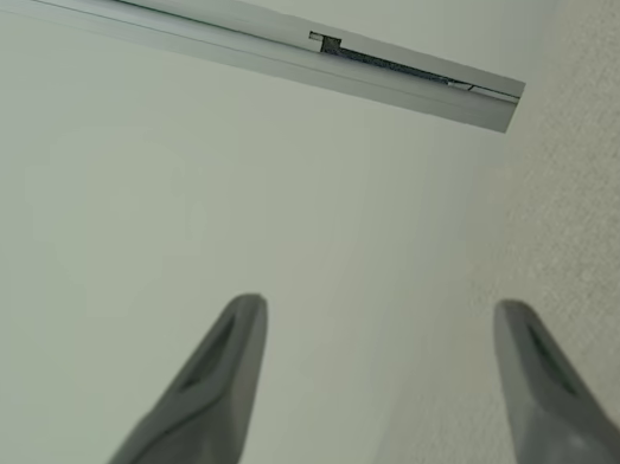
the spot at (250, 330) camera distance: 9.6 cm.
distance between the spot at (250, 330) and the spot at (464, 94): 63.2 cm.
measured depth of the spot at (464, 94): 67.2 cm.
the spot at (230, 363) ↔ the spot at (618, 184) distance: 19.2 cm.
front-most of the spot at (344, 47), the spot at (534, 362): The spot at (534, 362).
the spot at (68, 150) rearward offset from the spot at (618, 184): 52.9 cm.
